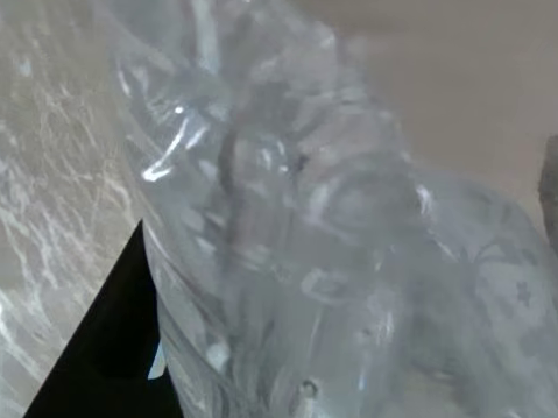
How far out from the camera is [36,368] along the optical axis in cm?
38.7

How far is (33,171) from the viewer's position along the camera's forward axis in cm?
41.7

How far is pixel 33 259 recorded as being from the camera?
1.324 feet

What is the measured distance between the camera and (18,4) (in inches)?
16.86
